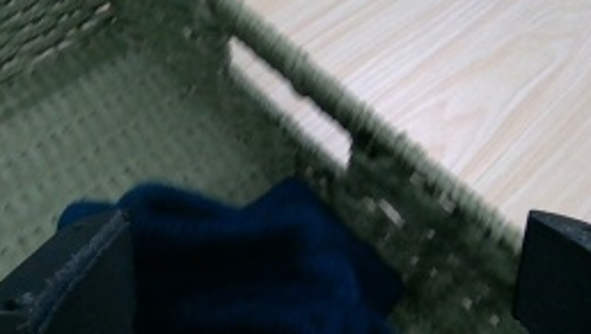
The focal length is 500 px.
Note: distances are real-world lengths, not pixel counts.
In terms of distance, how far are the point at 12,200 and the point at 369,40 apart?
0.252 meters

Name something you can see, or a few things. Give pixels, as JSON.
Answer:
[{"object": "cloth", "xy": [276, 319]}]

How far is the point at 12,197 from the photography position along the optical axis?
0.923 feet

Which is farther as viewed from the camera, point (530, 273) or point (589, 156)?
point (589, 156)

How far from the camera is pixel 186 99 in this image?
1.047 feet

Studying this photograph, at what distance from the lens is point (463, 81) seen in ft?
1.109

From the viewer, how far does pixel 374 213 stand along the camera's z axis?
8.36 inches

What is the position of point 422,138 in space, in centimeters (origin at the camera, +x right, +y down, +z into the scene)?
(7.9, -1.7, 31.3)

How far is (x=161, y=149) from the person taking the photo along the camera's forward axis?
11.79 inches

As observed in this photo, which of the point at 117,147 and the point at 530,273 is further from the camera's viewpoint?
the point at 117,147

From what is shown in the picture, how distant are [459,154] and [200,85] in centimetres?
16.1

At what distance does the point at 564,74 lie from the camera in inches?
13.45

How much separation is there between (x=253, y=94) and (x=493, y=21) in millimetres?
216

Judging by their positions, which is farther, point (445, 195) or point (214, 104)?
point (214, 104)

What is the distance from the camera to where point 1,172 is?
0.291 metres

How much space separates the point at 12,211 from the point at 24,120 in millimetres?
66

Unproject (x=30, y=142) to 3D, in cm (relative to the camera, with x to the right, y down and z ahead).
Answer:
(-16.3, -1.5, 30.2)

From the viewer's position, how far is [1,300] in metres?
0.062
